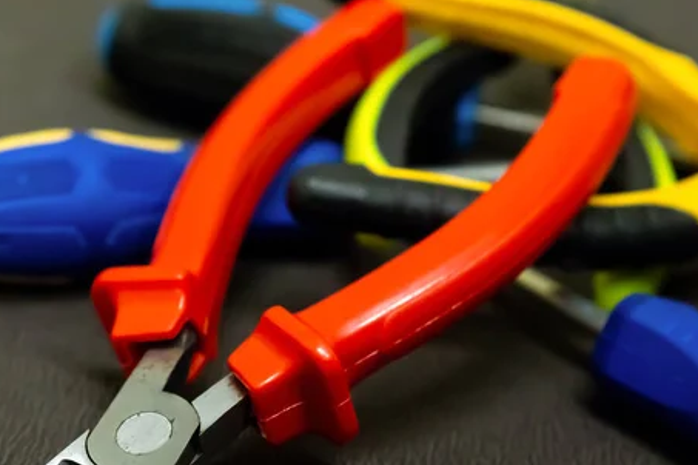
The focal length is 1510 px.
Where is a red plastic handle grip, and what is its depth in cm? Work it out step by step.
Position in the image: (438, 267)
Edges: (259, 421), (635, 94)
Size in pixels = sqrt((635 - 259)^2 + (421 - 94)^2) = 498 px
Physical size: about 7.5 cm
Depth = focal length * physical size / size in pixels = 1510 * 7.5 / 498 = 22.7 cm
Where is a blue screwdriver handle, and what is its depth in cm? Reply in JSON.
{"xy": [62, 204], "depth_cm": 25.9}
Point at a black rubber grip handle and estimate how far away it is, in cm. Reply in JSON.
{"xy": [442, 204], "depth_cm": 24.5}
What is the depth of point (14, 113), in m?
0.319
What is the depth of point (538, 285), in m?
0.264
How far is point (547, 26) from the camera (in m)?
0.288
